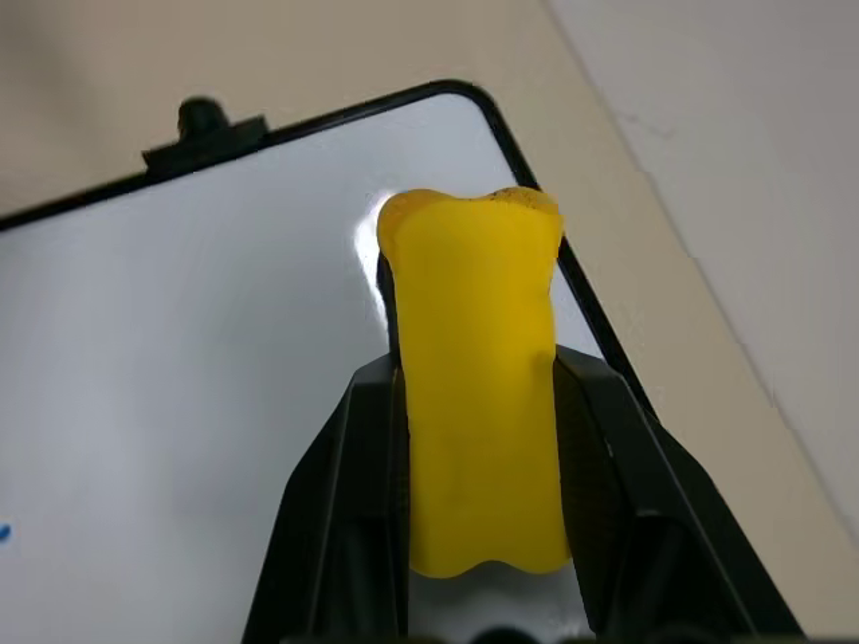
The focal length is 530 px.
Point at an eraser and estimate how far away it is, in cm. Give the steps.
Pixel: (477, 388)
Opposite edges: (468, 199), (478, 564)
Size in pixels = sqrt((478 - 468)**2 + (564 - 199)**2) = 365 px
Real size ~ 6.1 cm
Depth = focal length * real size / size in pixels = 530 * 6.1 / 365 = 8.9 cm
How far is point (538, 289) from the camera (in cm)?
9.4
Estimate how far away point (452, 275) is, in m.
0.090
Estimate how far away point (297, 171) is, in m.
0.135
